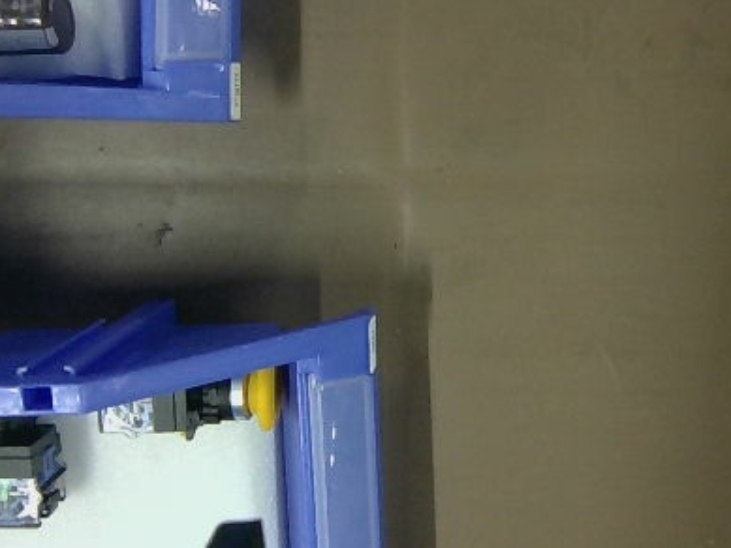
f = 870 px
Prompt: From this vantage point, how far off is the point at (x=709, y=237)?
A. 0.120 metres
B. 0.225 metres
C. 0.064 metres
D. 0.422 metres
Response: D

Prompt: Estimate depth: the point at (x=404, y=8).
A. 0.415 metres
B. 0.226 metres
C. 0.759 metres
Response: A

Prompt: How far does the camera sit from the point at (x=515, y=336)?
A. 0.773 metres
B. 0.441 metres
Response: B

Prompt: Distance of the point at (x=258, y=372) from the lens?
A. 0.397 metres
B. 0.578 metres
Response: A

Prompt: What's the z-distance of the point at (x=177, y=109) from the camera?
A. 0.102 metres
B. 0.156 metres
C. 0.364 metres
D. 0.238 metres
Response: C

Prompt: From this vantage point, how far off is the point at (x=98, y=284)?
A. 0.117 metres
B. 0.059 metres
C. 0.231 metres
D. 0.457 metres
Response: D

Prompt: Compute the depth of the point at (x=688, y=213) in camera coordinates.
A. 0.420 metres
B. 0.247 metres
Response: A

